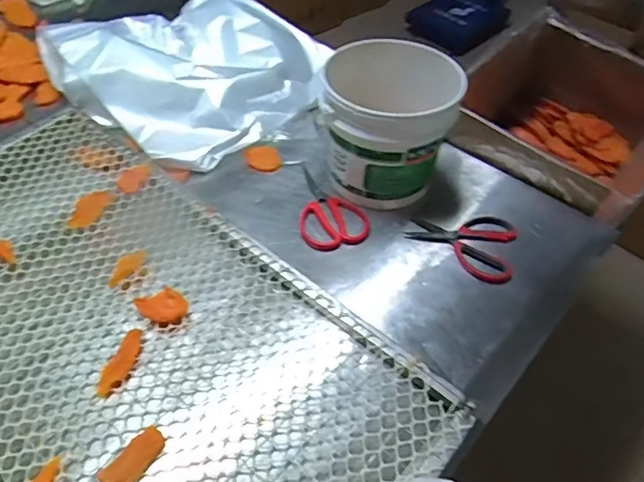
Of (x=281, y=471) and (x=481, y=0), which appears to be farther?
(x=481, y=0)

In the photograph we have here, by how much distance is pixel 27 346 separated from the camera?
0.589 metres

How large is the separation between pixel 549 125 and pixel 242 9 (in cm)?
66.8

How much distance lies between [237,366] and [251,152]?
0.364 metres

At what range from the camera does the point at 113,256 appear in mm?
664

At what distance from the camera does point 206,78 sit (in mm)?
825

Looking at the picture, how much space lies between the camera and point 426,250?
709 millimetres

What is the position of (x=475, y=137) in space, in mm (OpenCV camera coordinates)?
(247, -167, 819)

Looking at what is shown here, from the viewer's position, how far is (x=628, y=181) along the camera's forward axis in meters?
1.011

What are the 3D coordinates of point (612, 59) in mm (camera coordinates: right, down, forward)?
(518, -324, 906)

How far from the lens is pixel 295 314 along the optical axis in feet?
2.061

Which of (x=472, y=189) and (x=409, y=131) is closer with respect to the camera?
(x=409, y=131)

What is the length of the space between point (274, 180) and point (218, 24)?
1.144 feet

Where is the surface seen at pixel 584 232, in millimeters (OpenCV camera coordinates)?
(378, -12, 733)

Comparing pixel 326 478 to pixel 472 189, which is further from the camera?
pixel 472 189

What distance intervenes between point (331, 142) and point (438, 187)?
189 mm

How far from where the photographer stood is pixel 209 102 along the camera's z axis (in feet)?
2.654

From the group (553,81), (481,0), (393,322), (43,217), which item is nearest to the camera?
(393,322)

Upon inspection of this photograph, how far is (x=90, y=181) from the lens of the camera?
2.437 ft

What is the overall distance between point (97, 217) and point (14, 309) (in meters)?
0.159

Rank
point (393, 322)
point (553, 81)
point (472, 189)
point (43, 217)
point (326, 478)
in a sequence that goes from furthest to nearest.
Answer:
point (553, 81) → point (472, 189) → point (43, 217) → point (393, 322) → point (326, 478)

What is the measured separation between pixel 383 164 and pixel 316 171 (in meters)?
0.139

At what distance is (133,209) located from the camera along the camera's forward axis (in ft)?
2.305
